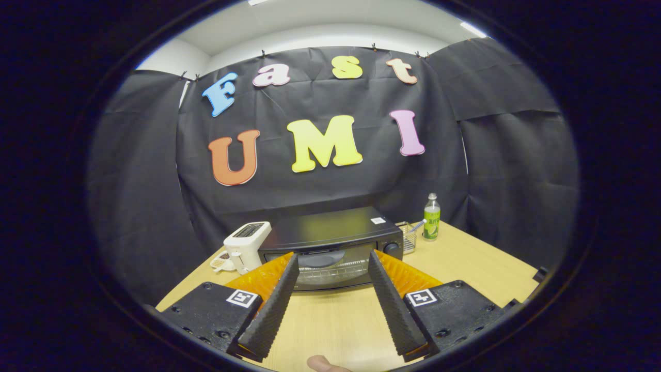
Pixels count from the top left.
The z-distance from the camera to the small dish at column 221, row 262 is 0.489 m.
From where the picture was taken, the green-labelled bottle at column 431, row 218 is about 0.503 m away.
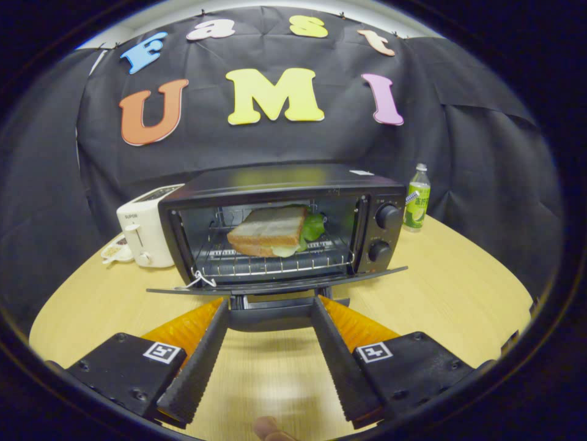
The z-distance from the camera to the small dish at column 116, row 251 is 0.355 m.
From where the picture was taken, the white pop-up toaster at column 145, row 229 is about 0.294 m away.
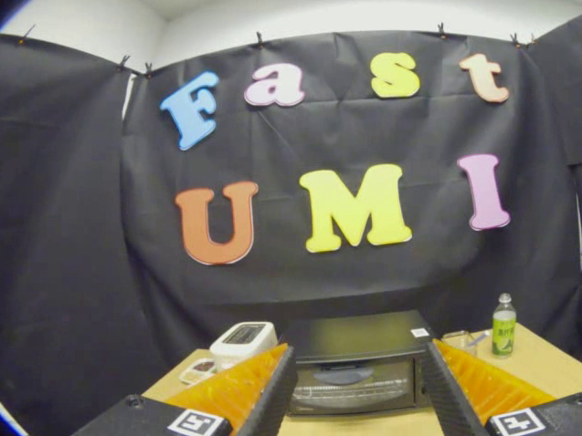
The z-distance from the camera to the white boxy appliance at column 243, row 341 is 0.652 m.
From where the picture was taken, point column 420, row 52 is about 1.051 m away.
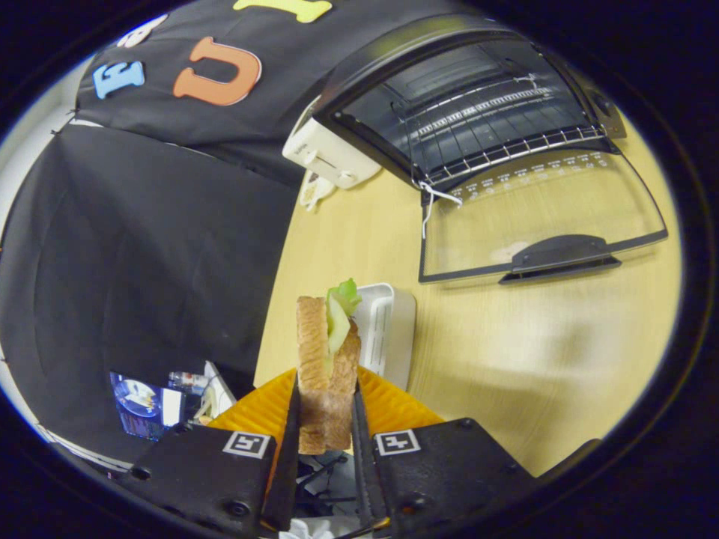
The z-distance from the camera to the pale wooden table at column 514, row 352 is 0.161 m.
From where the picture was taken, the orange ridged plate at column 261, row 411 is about 0.082 m away.
